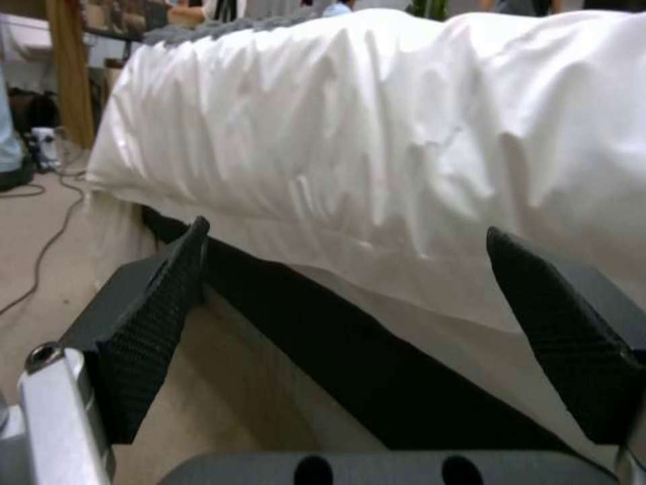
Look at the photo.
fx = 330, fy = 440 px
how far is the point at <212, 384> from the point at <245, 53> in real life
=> Straight line: 53.2 cm.
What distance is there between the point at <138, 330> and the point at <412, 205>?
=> Approximately 22.0 cm.
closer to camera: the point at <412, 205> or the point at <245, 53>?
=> Should be the point at <412, 205>.
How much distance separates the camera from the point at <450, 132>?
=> About 23.1 cm.
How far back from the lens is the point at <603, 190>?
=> It's about 16.1 cm away.
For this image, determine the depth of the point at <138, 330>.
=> 8.1 cm.
